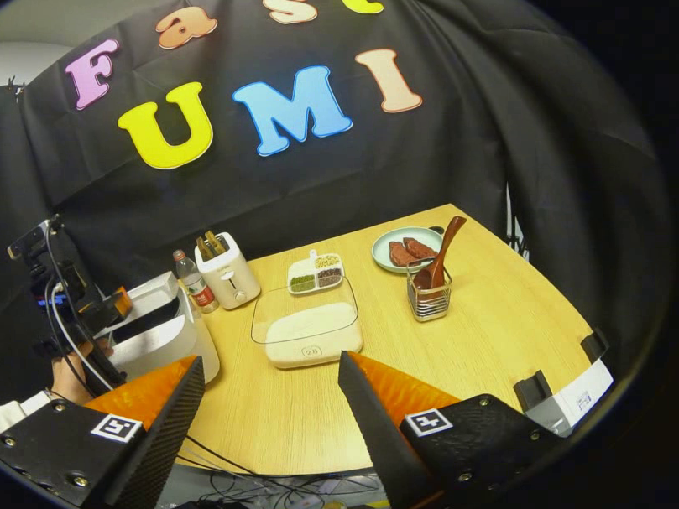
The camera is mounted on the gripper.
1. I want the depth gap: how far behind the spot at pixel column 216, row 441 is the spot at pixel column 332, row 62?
37.8 cm
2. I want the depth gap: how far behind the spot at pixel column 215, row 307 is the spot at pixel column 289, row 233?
27.5 cm
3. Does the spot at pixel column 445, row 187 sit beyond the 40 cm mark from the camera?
Yes
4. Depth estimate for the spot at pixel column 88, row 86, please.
43.7 cm
